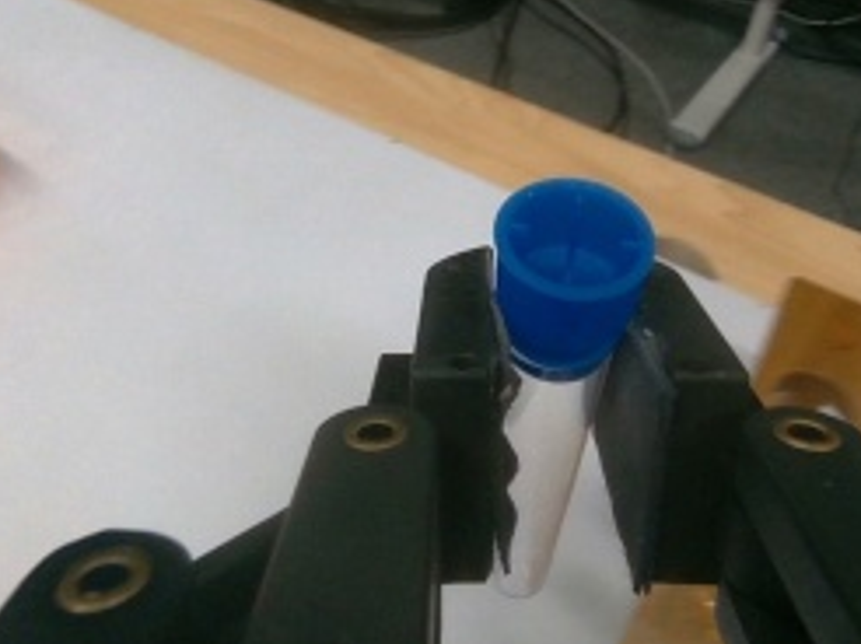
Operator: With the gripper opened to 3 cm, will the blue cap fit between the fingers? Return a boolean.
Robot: true
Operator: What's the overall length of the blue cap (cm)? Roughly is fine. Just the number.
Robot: 2
